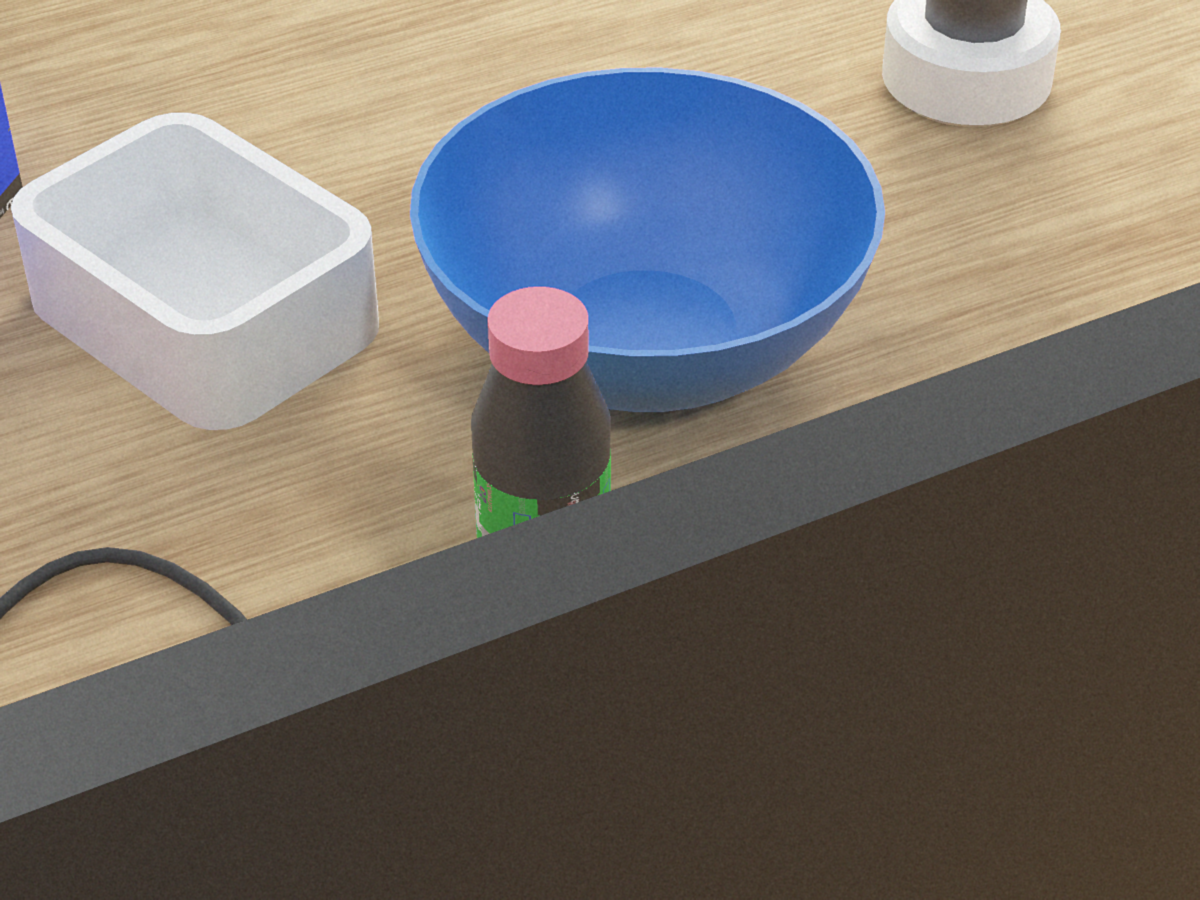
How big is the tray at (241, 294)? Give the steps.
Physical span ~ 13.5 cm
Endpoints: (62, 165), (338, 365)
Apparent span = sqrt((338 - 62)**2 + (365 - 165)**2) = 341 px
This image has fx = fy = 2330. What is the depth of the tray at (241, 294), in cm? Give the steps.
Depth = focal length * physical span / apparent span = 2330 * 13.5 / 341 = 92.2 cm
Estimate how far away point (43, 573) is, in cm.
79.9
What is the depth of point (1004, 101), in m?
0.99
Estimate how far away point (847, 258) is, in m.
0.87
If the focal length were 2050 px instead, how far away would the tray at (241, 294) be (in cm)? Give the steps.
Depth = focal length * physical span / apparent span = 2050 * 13.5 / 341 = 81.2 cm
